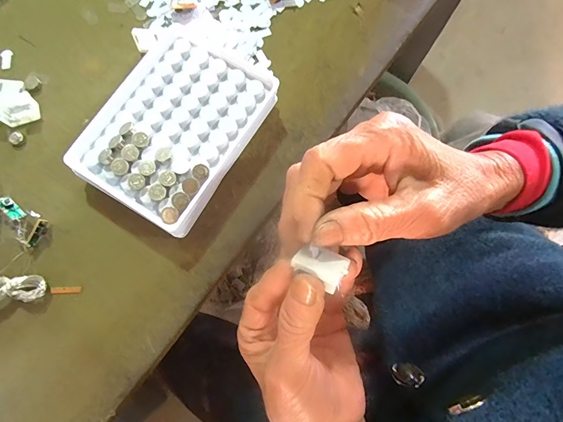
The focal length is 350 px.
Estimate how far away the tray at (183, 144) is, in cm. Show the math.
Endpoints: (225, 48), (120, 203)
Physical span ≈ 13.6 cm
Apparent span = √((225 - 120)² + (203 - 48)²) = 187 px
Distance = focal length · physical span / apparent span = 350 · 13.6 / 187 = 25.5 cm
